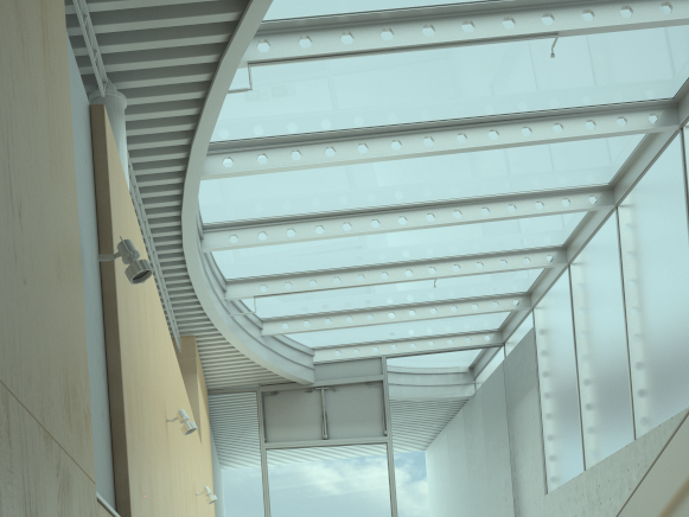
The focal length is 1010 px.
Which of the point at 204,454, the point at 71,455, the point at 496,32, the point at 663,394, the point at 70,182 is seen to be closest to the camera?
the point at 71,455

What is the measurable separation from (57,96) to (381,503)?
12.4m

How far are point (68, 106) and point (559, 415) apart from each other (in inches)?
413

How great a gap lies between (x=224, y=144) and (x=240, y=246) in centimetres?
178

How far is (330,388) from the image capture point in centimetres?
1621

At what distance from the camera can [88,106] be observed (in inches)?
215

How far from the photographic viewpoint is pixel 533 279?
14570 mm

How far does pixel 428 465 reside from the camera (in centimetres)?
1582

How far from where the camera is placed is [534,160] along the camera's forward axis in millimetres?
11070

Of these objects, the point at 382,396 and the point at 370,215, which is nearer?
the point at 370,215

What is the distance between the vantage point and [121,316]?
527 centimetres

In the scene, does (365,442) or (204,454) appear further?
(365,442)

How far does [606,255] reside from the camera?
1212 centimetres

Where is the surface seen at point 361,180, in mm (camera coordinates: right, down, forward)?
(163, -705, 10914)

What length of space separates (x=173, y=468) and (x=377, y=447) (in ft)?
27.9

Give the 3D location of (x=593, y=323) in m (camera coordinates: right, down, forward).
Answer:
(2.94, 0.73, 12.45)

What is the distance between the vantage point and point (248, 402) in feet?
52.4

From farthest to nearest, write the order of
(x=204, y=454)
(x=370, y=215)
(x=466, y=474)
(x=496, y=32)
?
(x=466, y=474), (x=204, y=454), (x=370, y=215), (x=496, y=32)

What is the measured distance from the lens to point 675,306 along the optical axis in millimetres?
10133

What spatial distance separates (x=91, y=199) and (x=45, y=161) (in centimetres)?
164

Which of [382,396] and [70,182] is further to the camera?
[382,396]

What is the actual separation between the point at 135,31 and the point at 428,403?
32.6 feet

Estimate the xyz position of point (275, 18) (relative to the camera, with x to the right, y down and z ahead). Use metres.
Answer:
(-0.49, -1.57, 8.19)
